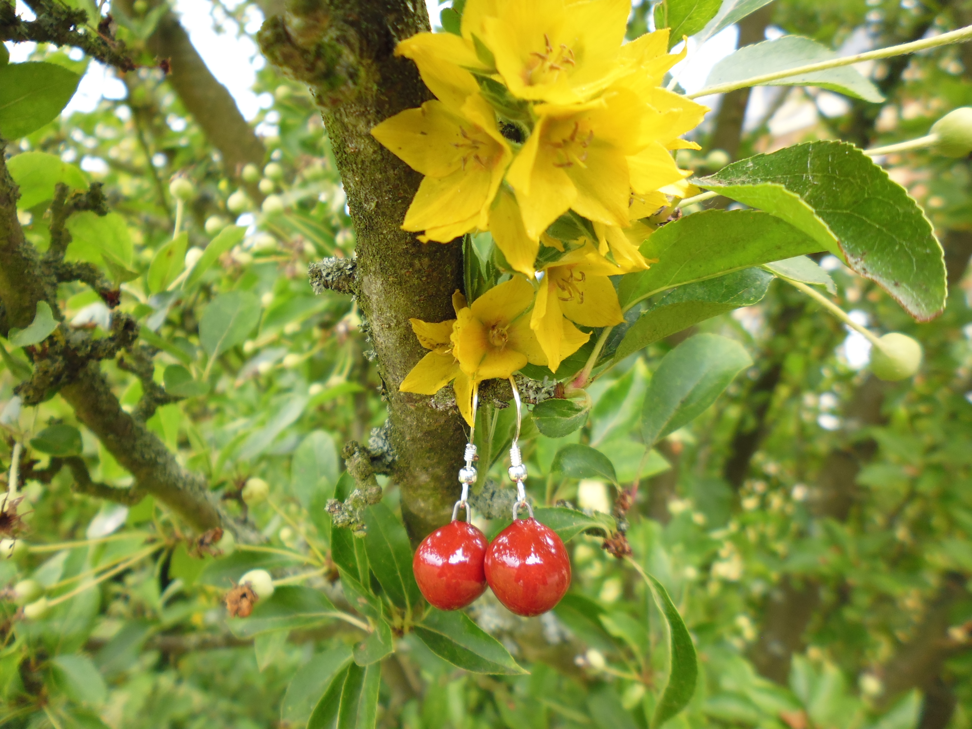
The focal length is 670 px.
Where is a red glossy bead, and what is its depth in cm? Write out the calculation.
Pixel: (528, 568)
Edge pixels: (520, 519), (535, 614)
Size in pixels = √((535 − 520)² + (614 − 519)²) = 96 px
Physical size ≈ 1.6 cm
Depth = focal length × physical size ÷ size in pixels = 670 × 1.6 ÷ 96 = 11.2 cm
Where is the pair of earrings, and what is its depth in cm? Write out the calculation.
Pixel: (498, 562)
Edge pixels: (500, 601), (511, 377)
Size in pixels = √((511 − 500)² + (601 − 377)²) = 224 px
Physical size ≈ 3.8 cm
Depth = focal length × physical size ÷ size in pixels = 670 × 3.8 ÷ 224 = 11.4 cm
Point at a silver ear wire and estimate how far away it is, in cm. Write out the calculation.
Pixel: (518, 458)
Edge pixels: (511, 376), (515, 519)
Size in pixels = √((515 − 511)² + (519 − 376)²) = 143 px
Physical size ≈ 2.5 cm
Depth = focal length × physical size ÷ size in pixels = 670 × 2.5 ÷ 143 = 11.7 cm
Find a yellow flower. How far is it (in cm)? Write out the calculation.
Pixel: (449, 163)
Edge pixels: (439, 101), (459, 235)
Size in pixels = √((459 − 439)² + (235 − 101)²) = 135 px
Physical size ≈ 2.0 cm
Depth = focal length × physical size ÷ size in pixels = 670 × 2.0 ÷ 135 = 9.9 cm
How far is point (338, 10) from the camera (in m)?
0.08
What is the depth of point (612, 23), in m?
0.09
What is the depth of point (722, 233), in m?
0.10
